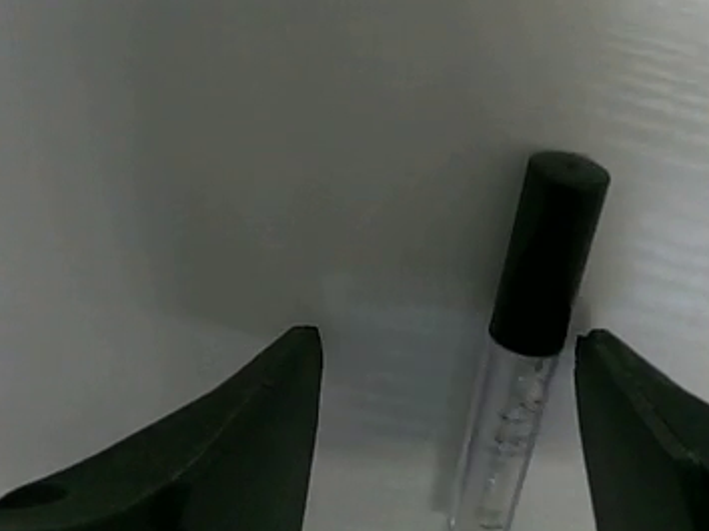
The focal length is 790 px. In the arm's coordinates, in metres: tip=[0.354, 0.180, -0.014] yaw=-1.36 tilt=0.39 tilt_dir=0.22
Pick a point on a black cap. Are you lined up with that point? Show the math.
Black cap: at (563, 187)
Going straight down, the gripper lands at: (446, 334)
Offset right in the image: about 0.019 m
Offset up in the image: about 0.035 m
Image right, in the arm's axes = (cos(yaw), sin(yaw)) = (cos(-1.36), sin(-1.36)) = (0.209, -0.978)
Image up, in the arm's axes = (-sin(yaw), cos(yaw)) = (0.978, 0.209)
Move = offset right * image right + offset up * image up = 0.019 * (0.209, -0.978) + 0.035 * (0.978, 0.209) = (0.038, -0.011) m
Goal = tip + move = (0.354, 0.180) + (0.038, -0.011) = (0.392, 0.169) m
Length of the move = sqrt(0.038^2 + (-0.011)^2) = 0.040 m
Lined up (within 0.02 m)? 0.040 >= 0.02, so no
